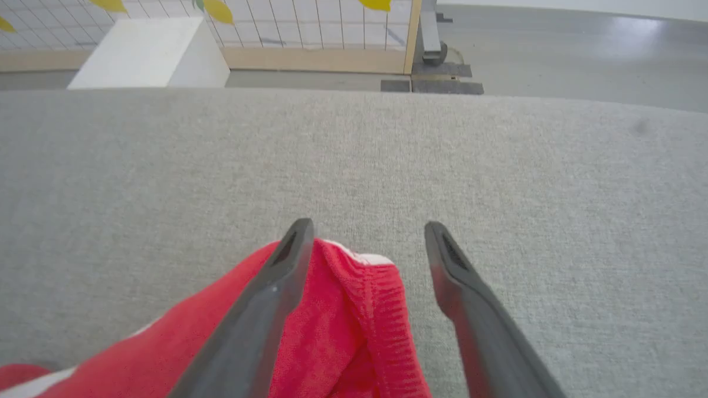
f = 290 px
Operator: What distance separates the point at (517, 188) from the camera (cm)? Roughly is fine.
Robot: 17 cm
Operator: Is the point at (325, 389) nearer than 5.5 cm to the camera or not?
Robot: no
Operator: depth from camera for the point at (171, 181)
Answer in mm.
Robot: 181 mm
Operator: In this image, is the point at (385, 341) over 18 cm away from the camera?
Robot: no
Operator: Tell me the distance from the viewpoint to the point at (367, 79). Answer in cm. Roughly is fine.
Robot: 73 cm
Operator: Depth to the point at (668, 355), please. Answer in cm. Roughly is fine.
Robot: 13 cm
